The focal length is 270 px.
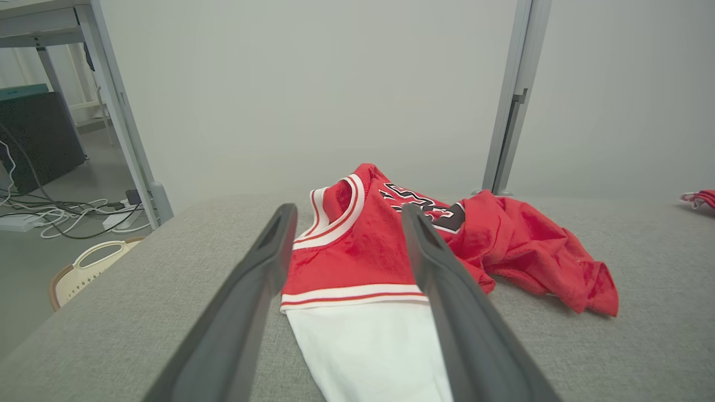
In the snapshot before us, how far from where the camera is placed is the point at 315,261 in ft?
0.949

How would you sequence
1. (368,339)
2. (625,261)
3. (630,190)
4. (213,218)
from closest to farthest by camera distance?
(368,339) → (625,261) → (213,218) → (630,190)

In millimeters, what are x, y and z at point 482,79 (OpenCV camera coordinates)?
(291, -268, 619)

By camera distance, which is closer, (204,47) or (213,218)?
(213,218)

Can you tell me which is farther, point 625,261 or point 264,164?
point 264,164

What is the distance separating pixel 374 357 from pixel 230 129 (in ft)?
2.314

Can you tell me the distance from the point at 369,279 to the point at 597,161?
0.747 meters

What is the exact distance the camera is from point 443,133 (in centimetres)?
68.2

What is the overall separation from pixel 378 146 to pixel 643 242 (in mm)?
526

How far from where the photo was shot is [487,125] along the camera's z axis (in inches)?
26.11

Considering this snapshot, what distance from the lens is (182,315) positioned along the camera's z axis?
9.64 inches

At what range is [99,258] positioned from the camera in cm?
69.7

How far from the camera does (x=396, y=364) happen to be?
19.5 cm

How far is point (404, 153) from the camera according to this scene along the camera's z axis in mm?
714

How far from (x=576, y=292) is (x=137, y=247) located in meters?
0.506

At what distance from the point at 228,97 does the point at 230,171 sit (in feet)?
0.688

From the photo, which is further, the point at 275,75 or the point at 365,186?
the point at 275,75

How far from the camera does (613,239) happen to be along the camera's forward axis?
0.315 metres

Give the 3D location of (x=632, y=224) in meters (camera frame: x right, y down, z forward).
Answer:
(0.361, 0.037, 0.342)

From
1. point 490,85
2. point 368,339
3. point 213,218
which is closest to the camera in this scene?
point 368,339

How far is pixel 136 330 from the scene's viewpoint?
0.232 meters

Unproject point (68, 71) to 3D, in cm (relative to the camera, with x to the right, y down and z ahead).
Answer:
(-244.2, -106.7, 219.4)

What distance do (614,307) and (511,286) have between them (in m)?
0.077
